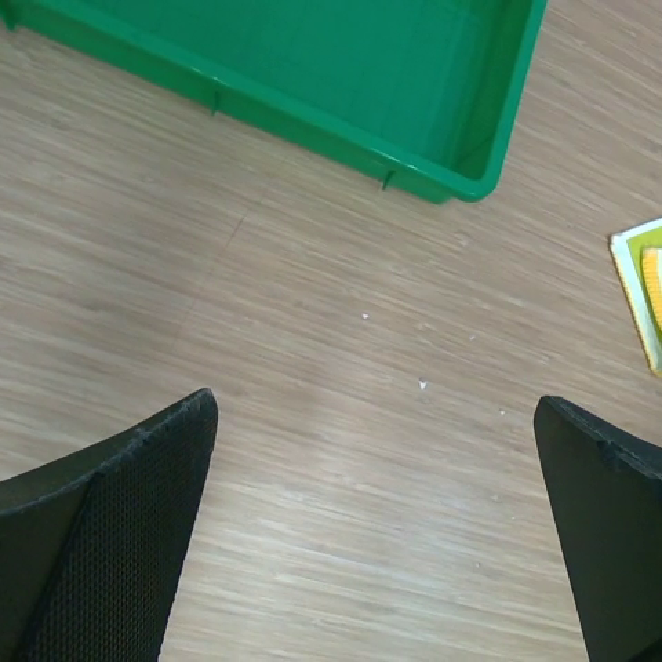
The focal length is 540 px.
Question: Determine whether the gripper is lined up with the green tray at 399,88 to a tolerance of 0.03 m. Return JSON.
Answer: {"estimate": false}

